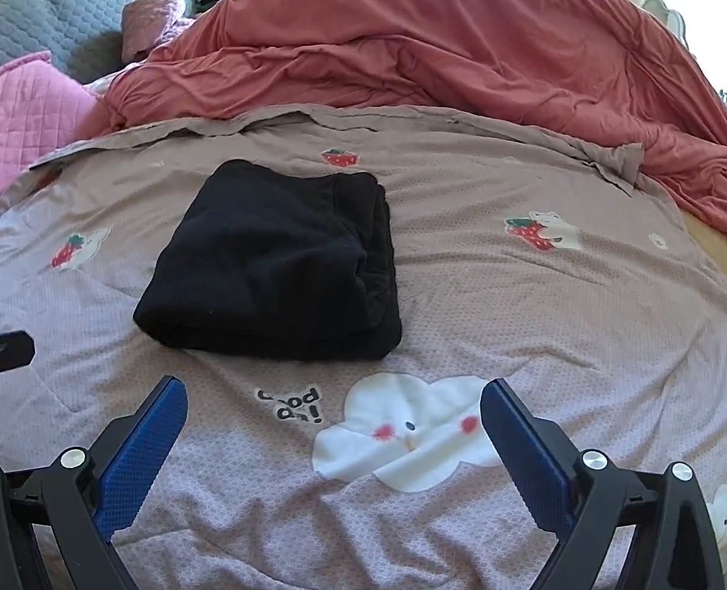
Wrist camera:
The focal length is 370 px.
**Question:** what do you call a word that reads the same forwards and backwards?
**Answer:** it's called a palindrome.

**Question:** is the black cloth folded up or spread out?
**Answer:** folded up

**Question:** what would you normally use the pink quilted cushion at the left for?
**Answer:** it's for resting your head or leaning on.

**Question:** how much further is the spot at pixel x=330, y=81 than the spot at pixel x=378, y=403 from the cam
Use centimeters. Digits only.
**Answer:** 38.2

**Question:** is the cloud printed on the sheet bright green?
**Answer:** no, it's white

